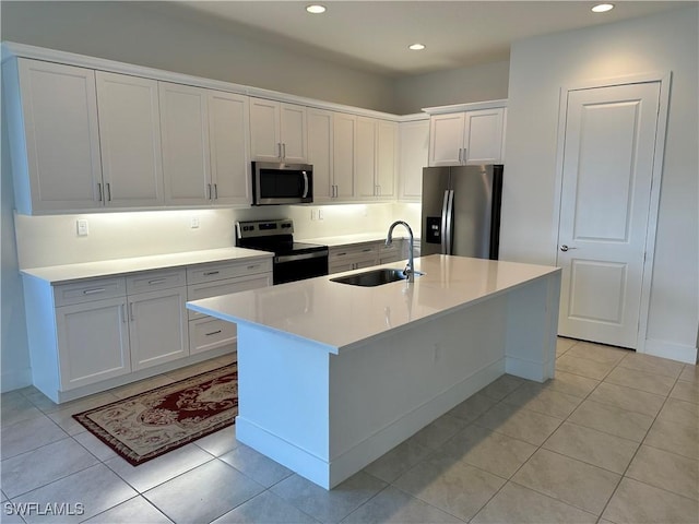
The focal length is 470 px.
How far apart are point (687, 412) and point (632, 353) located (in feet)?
3.83

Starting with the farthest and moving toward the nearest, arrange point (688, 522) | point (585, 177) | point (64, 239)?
point (585, 177)
point (64, 239)
point (688, 522)

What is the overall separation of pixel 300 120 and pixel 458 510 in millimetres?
3749

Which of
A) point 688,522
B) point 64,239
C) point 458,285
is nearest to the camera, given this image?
point 688,522

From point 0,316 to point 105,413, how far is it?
1.11 meters

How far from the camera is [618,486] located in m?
2.26

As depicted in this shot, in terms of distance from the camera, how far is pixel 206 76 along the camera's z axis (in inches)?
167

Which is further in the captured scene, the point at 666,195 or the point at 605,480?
the point at 666,195

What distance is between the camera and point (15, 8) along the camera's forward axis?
123 inches

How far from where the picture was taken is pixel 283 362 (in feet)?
7.61

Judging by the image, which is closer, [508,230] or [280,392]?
[280,392]

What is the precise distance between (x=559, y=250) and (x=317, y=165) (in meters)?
2.57

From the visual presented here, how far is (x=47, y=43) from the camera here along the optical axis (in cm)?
326

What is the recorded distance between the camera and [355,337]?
6.05 ft

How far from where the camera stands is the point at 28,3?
125 inches

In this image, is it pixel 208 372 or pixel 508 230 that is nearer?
pixel 208 372

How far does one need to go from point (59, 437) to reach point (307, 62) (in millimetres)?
4246

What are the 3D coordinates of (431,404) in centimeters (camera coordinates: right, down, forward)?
(51, 88, 287)

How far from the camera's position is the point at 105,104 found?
3.27 m

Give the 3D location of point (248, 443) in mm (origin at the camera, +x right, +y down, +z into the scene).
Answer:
(-558, 1005, 2574)

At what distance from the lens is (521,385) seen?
11.2ft

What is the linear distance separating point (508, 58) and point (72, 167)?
14.7 feet

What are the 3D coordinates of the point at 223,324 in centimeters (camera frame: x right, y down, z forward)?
(-106, 53, 392)
